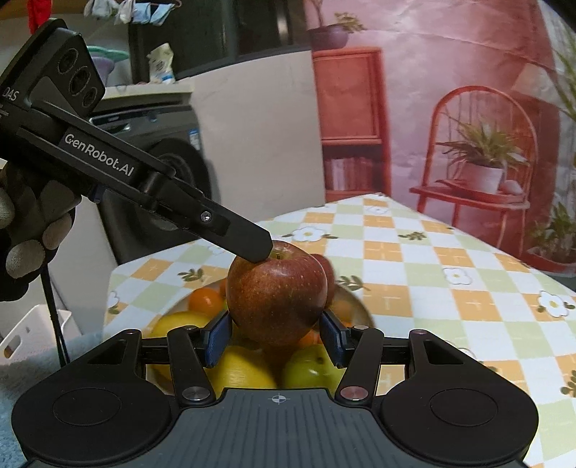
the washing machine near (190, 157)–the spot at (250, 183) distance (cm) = 31
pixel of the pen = not visible
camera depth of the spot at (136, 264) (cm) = 40
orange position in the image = (206, 300)
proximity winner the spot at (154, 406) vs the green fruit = spot at (154, 406)
